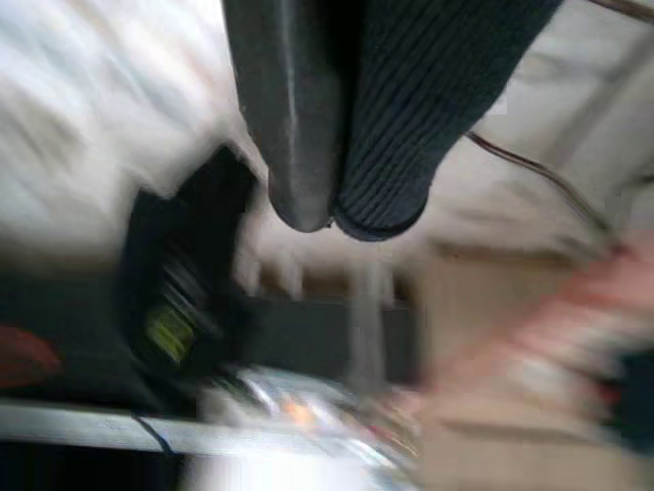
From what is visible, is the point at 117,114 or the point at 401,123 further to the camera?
the point at 117,114

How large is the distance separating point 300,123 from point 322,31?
0.064ft

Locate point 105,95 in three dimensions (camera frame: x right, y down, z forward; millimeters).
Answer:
(-536, -387, 975)

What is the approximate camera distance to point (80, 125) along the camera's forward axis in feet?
3.493

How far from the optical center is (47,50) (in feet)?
2.901

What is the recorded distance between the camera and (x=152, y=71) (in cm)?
91.3

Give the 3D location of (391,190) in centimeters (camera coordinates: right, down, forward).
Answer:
(1.3, -1.2, 7.9)

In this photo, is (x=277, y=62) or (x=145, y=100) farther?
(x=145, y=100)

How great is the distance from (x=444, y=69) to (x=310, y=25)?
0.025 m

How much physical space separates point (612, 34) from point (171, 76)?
93.6 cm

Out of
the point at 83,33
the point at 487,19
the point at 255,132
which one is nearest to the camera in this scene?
the point at 487,19

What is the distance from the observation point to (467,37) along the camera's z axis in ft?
0.215

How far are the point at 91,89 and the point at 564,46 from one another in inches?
41.77

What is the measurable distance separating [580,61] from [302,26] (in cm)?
102.2

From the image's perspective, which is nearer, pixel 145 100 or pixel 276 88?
pixel 276 88

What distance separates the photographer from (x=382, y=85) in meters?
0.075

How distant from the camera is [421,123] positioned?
0.261 ft

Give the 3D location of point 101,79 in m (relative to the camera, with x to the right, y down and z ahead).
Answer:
(-0.524, -0.410, 0.936)

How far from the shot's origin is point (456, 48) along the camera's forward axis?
0.067m

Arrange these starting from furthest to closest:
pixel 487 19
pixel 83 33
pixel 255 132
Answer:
pixel 83 33
pixel 255 132
pixel 487 19

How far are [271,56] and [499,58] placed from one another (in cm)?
4.0

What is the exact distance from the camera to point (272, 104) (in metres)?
0.082

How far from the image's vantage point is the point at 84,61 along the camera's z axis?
0.900 m
